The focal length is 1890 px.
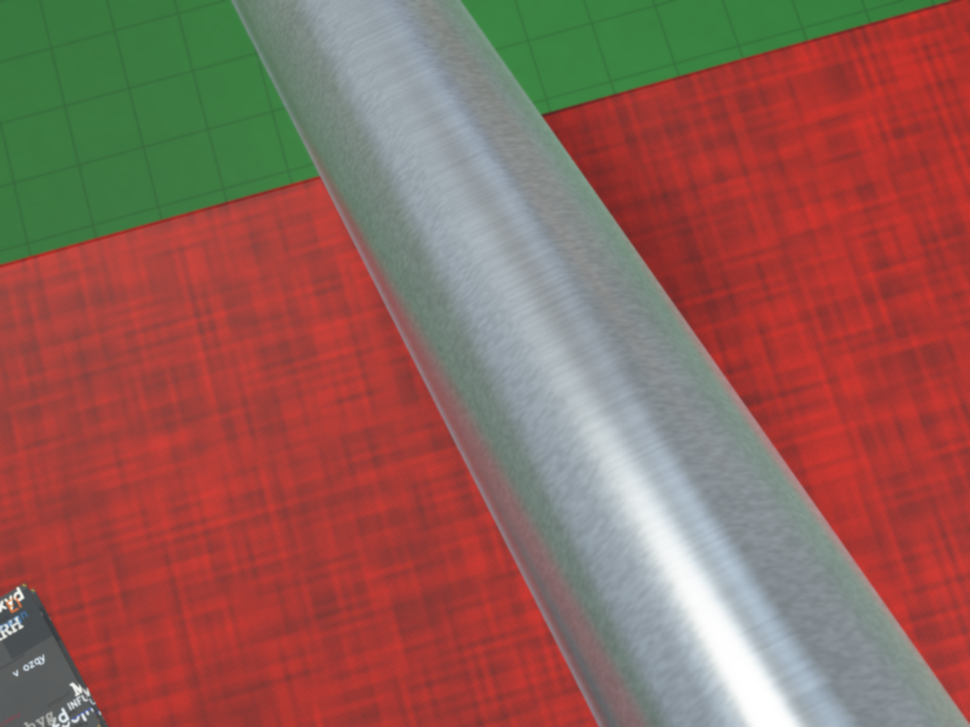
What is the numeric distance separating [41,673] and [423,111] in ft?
0.972

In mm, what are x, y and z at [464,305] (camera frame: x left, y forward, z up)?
(3, 314, 10)

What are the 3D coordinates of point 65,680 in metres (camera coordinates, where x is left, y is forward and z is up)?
(0.128, 0.578, -0.097)

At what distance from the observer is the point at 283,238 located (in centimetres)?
62.6

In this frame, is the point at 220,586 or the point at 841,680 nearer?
the point at 841,680

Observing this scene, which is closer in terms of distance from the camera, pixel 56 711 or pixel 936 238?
pixel 56 711

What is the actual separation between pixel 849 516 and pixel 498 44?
2.684 ft

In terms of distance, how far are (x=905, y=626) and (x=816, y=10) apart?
2.774 feet

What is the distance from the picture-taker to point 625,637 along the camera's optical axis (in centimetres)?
25.9

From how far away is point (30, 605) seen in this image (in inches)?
23.01

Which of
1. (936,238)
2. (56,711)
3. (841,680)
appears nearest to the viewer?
(841,680)

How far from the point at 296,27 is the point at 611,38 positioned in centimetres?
98.4

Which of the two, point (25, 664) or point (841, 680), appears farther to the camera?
point (25, 664)

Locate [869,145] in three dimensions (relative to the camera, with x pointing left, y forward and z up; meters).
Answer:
(-0.127, 0.626, 0.072)

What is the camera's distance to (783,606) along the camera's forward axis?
0.820 ft

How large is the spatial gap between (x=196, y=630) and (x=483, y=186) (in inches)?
11.78

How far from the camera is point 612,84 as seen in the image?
134.2 centimetres

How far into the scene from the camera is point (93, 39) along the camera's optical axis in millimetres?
1369

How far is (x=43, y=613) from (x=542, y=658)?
0.157m

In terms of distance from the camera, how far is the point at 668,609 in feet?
0.840

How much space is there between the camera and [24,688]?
0.577 meters

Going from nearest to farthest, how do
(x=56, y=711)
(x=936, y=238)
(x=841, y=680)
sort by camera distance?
(x=841, y=680)
(x=56, y=711)
(x=936, y=238)

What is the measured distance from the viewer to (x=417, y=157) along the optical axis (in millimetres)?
341
